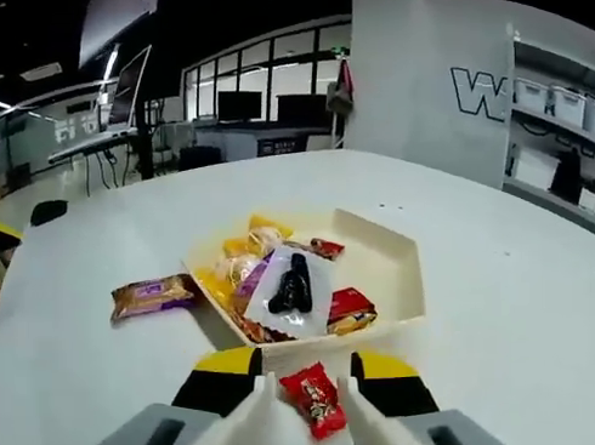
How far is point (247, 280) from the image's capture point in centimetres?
19.0

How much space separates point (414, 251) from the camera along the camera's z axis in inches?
9.20

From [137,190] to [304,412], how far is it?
0.542 meters

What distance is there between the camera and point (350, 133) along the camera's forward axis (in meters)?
2.581

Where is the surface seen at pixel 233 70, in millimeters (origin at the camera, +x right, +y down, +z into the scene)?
(-1274, -3037, 4351)

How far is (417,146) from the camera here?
3.348 ft

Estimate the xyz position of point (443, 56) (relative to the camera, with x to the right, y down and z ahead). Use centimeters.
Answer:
(140.6, -165.4, 180.9)

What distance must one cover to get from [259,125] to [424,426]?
9.121 feet

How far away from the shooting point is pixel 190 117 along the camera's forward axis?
5.026 meters

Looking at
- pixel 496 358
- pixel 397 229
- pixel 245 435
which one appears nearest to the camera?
pixel 245 435

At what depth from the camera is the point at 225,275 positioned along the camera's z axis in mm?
199

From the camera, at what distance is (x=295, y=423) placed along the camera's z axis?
0.360ft

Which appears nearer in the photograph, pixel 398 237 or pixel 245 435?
pixel 245 435

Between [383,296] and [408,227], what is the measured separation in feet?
0.602

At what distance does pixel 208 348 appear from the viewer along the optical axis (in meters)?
0.157

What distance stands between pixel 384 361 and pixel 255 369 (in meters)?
0.052

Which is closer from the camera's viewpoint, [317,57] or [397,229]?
[397,229]

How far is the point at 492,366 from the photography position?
0.428 feet

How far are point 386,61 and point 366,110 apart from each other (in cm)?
60.2

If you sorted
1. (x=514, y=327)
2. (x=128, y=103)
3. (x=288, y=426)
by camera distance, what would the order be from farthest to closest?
(x=128, y=103) > (x=514, y=327) > (x=288, y=426)

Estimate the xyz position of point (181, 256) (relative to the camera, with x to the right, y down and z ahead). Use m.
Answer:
(-0.130, 0.037, 0.264)

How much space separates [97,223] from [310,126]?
2480mm

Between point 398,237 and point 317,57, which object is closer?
point 398,237
